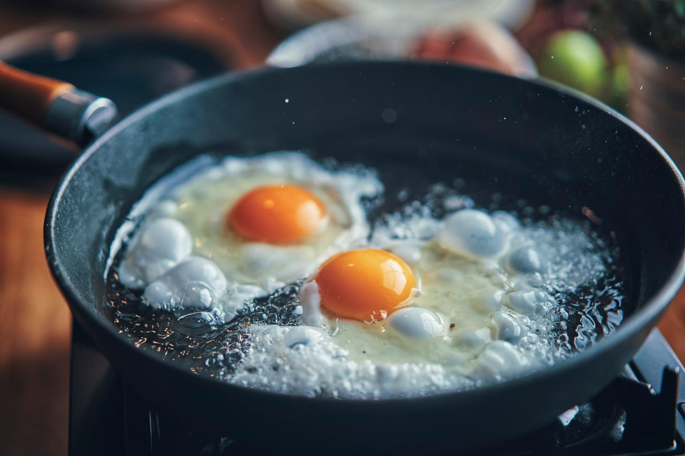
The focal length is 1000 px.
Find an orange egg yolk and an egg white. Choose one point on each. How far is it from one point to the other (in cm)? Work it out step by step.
Orange egg yolk: pixel (364, 283), depth ≈ 36.7 cm
Egg white: pixel (231, 253), depth ≈ 40.4 cm
Offset in the image plane ≈ 5.4 cm
Depth offset = 40.4 − 36.7 = 3.7 cm
Distance = √(offset in the image plane² + depth offset²) = √(5.4² + 3.7²) = 6.5 cm
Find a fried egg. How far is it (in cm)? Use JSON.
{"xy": [424, 310], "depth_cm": 35.9}
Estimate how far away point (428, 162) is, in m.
0.445
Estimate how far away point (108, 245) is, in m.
0.405
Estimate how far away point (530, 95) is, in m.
0.420
